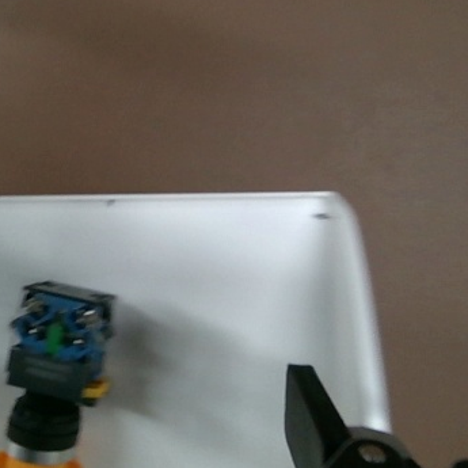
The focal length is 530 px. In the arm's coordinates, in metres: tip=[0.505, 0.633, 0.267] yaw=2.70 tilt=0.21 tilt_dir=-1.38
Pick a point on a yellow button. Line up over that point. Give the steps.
Yellow button: at (48, 398)
Spot straight below the gripper: (164, 325)
Gap right in the image ≈ -0.046 m
Gap up in the image ≈ -0.026 m
Image right, in the arm's axes = (cos(yaw), sin(yaw)) = (cos(2.70), sin(2.70)) = (-0.904, 0.427)
Image up, in the arm's axes = (-sin(yaw), cos(yaw)) = (-0.427, -0.904)
Move = gap right × image right + gap up × image up = -0.046 × (-0.904, 0.427) + (-0.026) × (-0.427, -0.904) = (0.053, 0.004) m
Goal = tip + move = (0.505, 0.633) + (0.053, 0.004) = (0.558, 0.637) m
Length of the move = √(0.053² + 0.004²) = 0.053 m
Lined up already (within 0.02 m)? 0.053 ≥ 0.02, so no
